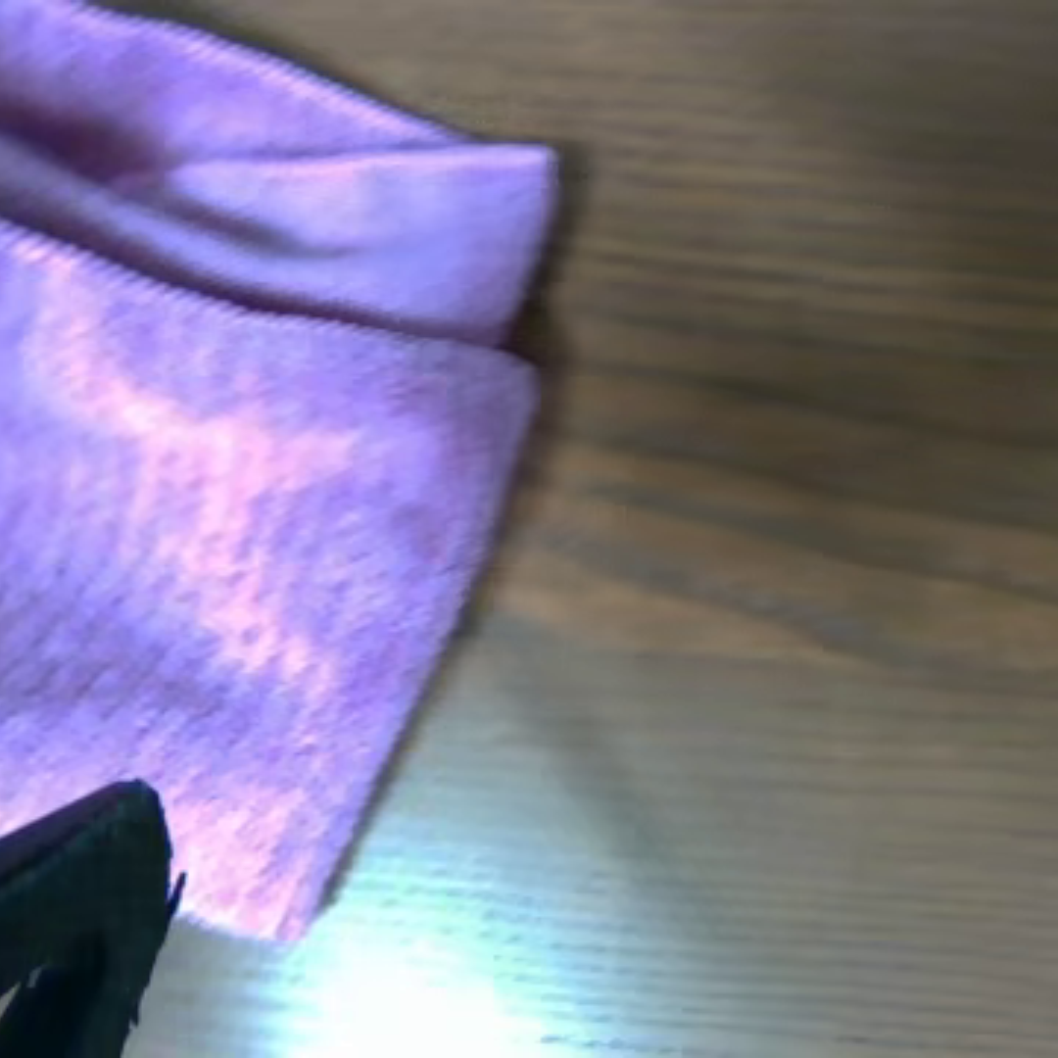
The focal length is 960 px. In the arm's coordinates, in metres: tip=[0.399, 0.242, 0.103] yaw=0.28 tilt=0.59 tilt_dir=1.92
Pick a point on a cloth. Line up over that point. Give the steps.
Cloth: pixel (116, 401)
Where the gripper would land: (651, 771)
Gap right in the picture ~ -0.099 m
Gap up in the picture ~ 0.069 m
Picture right, in the arm's axes = (cos(yaw), sin(yaw)) = (cos(0.28), sin(0.28)) = (0.961, 0.276)
Picture up, in the arm's axes = (-sin(yaw), cos(yaw)) = (-0.276, 0.961)
Move = gap right * picture right + gap up * picture up = -0.099 * (0.961, 0.276) + 0.069 * (-0.276, 0.961) = (-0.114, 0.039) m
Goal = tip + move = (0.399, 0.242) + (-0.114, 0.039) = (0.285, 0.281) m
Distance to move = sqrt((-0.114)**2 + 0.039**2) = 0.120 m
Lined up before the move (within 0.02 m)? 0.120 >= 0.02, so no
